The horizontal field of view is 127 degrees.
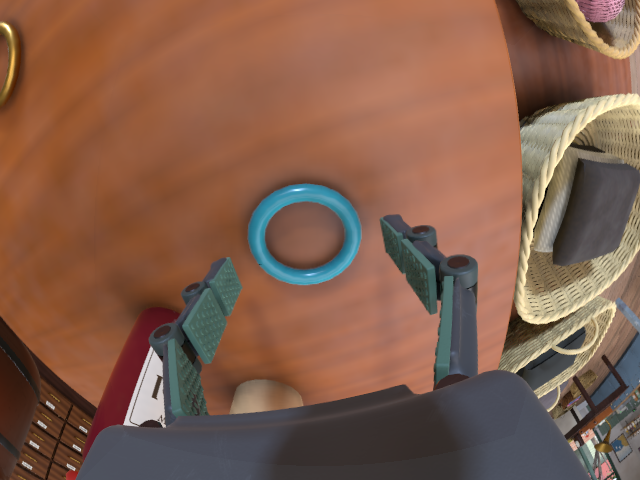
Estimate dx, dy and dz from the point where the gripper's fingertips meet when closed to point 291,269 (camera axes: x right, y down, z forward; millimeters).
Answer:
(-14, 7, 41)

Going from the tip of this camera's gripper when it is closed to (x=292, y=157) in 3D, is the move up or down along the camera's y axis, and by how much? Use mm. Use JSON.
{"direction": "up", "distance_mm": 66}

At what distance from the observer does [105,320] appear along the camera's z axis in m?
0.236

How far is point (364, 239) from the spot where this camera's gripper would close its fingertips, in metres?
0.059

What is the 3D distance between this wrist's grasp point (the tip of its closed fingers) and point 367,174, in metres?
0.071

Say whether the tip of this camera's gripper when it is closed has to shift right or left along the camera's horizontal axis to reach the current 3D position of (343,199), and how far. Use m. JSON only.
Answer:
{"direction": "right", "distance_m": 0.022}

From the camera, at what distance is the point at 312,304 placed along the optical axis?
0.239 meters

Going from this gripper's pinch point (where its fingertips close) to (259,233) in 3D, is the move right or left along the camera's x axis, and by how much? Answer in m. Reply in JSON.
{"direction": "left", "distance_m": 0.033}

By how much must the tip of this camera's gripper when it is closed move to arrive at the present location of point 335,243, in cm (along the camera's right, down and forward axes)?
(1.9, -1.2, 4.1)

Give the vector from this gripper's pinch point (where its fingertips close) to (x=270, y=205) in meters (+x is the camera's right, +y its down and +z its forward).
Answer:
(-0.024, -0.036, 0.009)

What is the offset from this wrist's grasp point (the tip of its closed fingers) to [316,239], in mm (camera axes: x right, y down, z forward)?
(5, -15, 38)

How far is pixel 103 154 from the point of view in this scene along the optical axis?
0.157 meters

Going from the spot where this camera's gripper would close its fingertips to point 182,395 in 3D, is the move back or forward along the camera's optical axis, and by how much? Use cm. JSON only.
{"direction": "back", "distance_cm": 9.3}

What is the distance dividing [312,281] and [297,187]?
7.3 cm

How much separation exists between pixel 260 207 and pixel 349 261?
0.074 metres

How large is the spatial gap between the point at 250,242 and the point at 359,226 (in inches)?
2.95

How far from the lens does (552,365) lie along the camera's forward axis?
1.637 ft

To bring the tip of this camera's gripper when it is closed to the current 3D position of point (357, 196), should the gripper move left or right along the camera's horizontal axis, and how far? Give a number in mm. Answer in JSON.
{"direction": "right", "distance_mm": 33}

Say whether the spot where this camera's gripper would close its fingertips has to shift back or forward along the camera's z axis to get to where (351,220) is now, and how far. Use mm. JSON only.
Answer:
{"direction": "forward", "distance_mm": 19}

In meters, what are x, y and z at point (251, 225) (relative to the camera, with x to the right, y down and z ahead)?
(-0.045, -0.010, 0.186)
